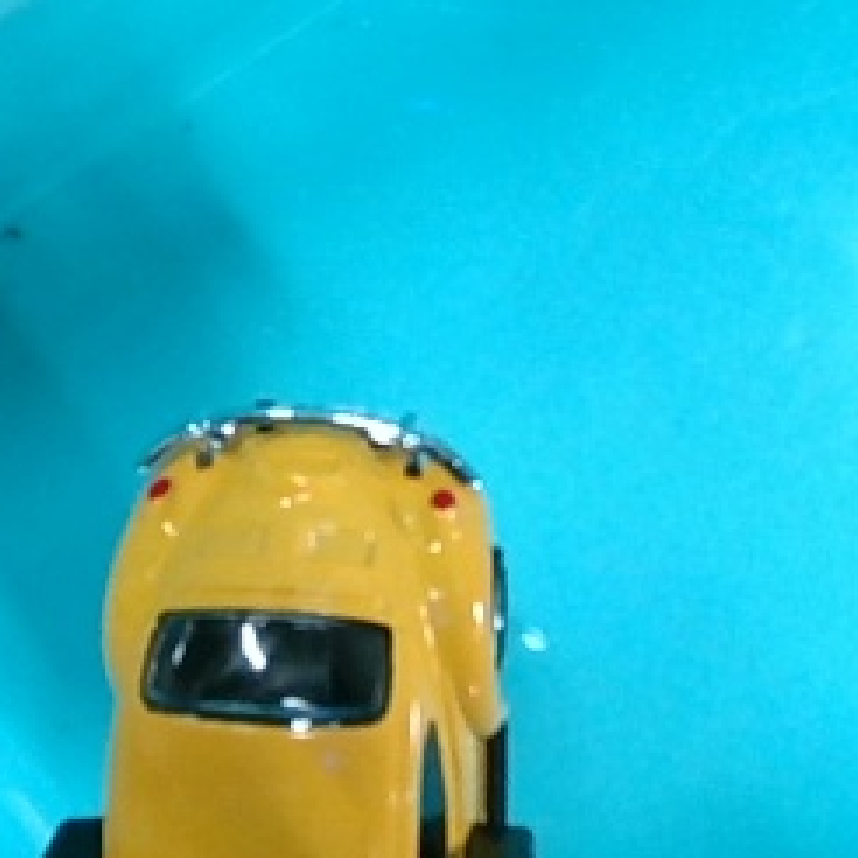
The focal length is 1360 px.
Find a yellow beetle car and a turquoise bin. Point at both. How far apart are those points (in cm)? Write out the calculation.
Yellow beetle car: at (306, 583), depth ≈ 14.9 cm
Turquoise bin: at (838, 57), depth ≈ 21.4 cm
Gap across the image ≈ 11.0 cm
Depth gap = 21.4 - 14.9 = 6.5 cm
Straight-line distance = sqrt(gap across the image^2 + depth gap^2) = sqrt(11.0^2 + 6.5^2) = 12.8 cm
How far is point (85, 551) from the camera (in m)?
0.237
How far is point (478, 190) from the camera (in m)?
0.220
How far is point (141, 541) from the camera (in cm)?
15.6
